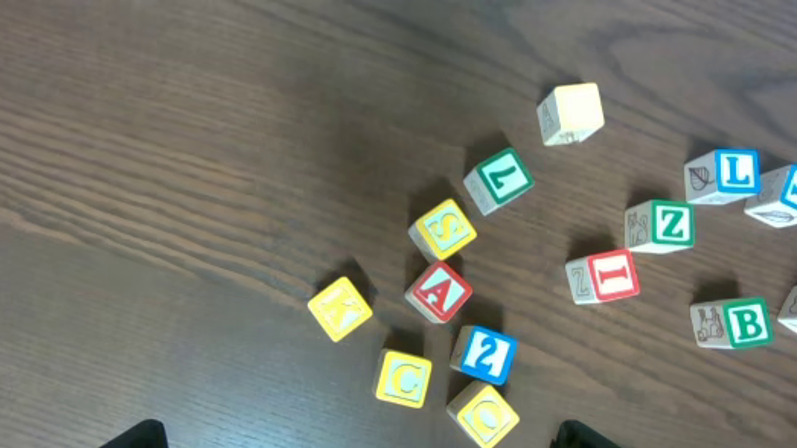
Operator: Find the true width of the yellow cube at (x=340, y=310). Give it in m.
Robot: That'd be about 0.029 meters.
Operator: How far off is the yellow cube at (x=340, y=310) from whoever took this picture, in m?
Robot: It's 0.305 meters away.
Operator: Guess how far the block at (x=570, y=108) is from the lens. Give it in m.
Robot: Looks like 0.326 meters.
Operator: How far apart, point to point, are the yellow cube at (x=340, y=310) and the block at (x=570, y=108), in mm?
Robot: I get 202 millimeters.
